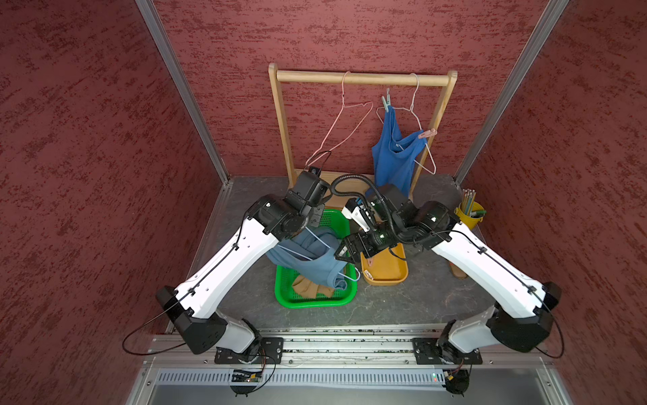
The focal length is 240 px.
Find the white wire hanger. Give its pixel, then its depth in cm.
(434, 172), 74.4 cm
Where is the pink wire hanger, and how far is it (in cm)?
(371, 103), 94.6 cm
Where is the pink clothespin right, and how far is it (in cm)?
(431, 133), 72.9 cm
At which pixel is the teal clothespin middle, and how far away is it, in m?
(387, 104), 0.867 m
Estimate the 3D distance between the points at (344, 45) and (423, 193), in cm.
72.3
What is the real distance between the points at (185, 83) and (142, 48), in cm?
17.1
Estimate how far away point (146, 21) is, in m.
0.731
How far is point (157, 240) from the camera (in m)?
0.788
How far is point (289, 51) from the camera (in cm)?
81.2
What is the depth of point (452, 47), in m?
0.804
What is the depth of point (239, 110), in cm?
98.4
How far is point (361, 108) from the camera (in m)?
0.972
